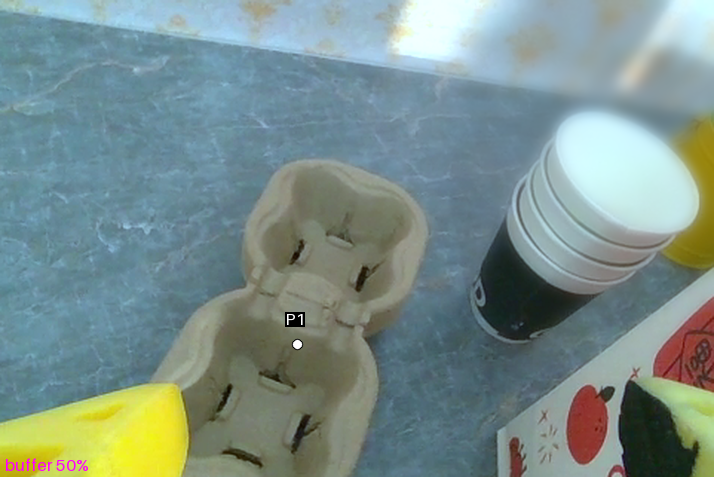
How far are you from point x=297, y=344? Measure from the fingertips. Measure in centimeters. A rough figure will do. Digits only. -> 23
